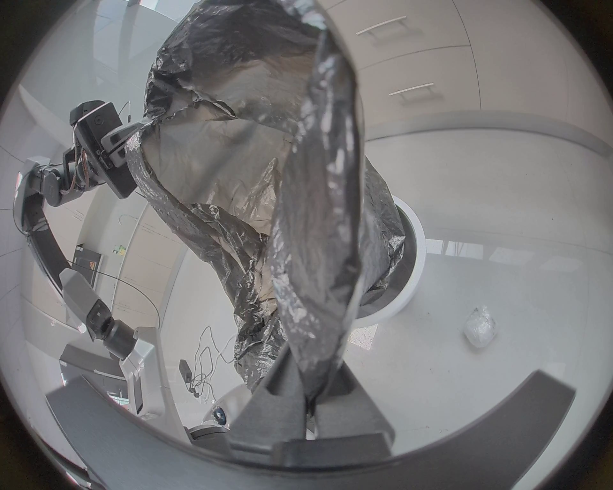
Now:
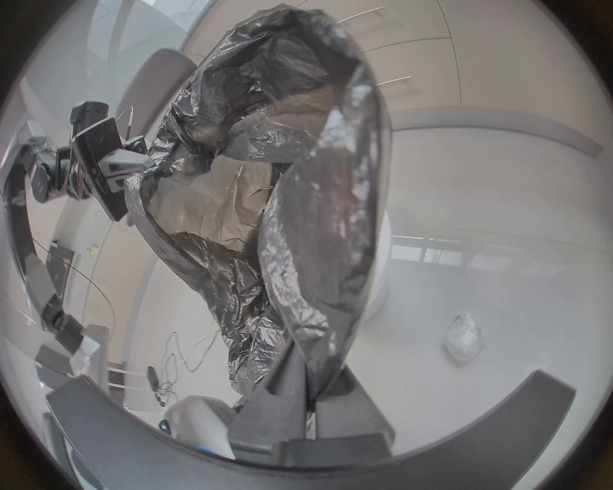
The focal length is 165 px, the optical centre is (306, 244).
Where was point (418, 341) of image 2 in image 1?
[442, 330]
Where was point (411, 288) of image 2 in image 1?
[436, 283]
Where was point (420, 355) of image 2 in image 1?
[444, 342]
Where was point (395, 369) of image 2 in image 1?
[422, 354]
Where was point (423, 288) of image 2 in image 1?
[447, 283]
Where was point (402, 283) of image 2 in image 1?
[429, 279]
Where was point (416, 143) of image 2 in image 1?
[439, 143]
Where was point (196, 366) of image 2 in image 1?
[233, 357]
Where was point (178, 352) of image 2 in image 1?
[213, 344]
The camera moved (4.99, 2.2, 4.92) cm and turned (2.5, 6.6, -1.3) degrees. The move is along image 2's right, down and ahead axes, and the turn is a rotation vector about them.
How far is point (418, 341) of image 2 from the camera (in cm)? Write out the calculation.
Match in image 1: (442, 330)
Lens distortion: too large to triangulate
Depth ≈ 26.0 cm
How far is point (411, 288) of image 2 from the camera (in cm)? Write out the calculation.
Match in image 1: (436, 283)
Lens distortion: too large to triangulate
Depth ≈ 31.6 cm
